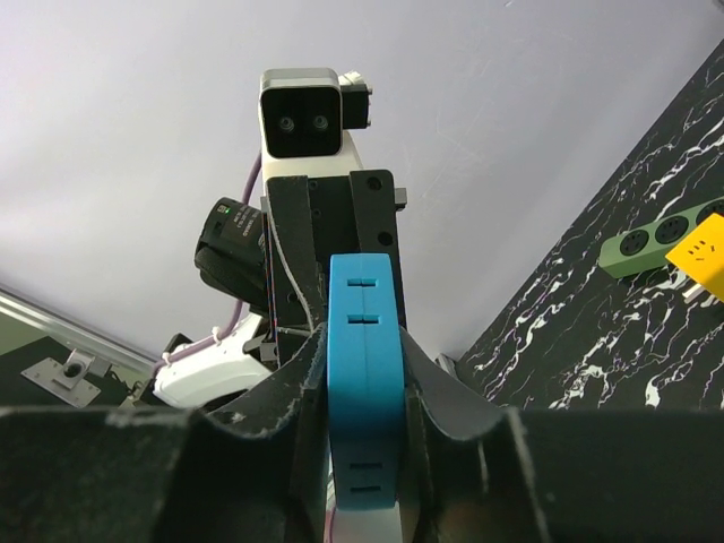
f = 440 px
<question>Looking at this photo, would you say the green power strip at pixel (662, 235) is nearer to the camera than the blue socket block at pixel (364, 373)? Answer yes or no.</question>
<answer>No.</answer>
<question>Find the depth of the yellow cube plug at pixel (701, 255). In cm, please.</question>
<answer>Approximately 40.8 centimeters.</answer>
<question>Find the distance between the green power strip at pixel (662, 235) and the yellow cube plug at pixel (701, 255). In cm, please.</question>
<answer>Approximately 9.6 centimeters.</answer>
